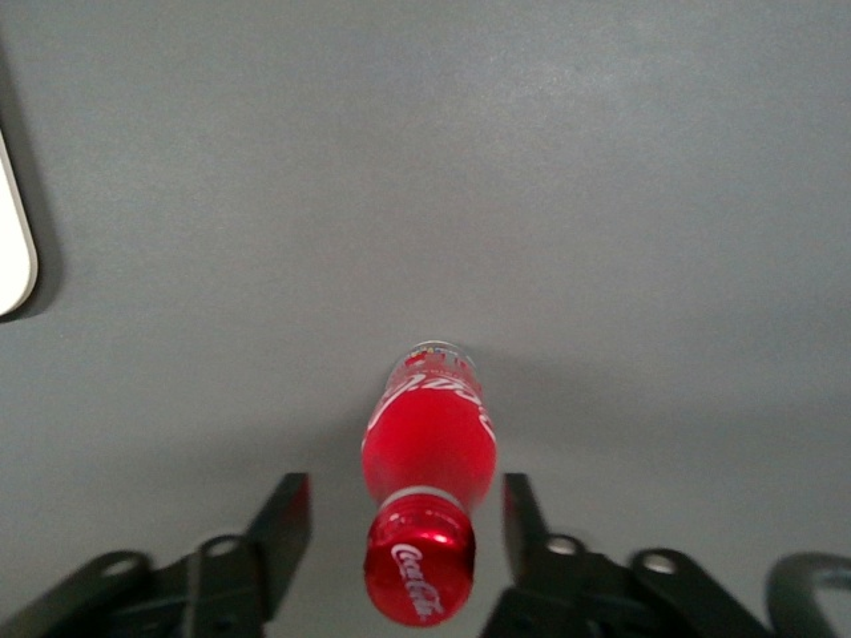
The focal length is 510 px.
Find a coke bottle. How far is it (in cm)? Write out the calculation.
Position in the image: (430, 445)
Edges: (367, 484), (488, 484)
Size in the image = 488 - 367 = 121 px
Physical size ≈ 4.2 cm
Distance from the camera = focal length · physical size / size in the image = 510 · 4.2 / 121 = 17.7 cm
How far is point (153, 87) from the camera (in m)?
0.285
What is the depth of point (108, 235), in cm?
29.5
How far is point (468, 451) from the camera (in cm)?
17.7
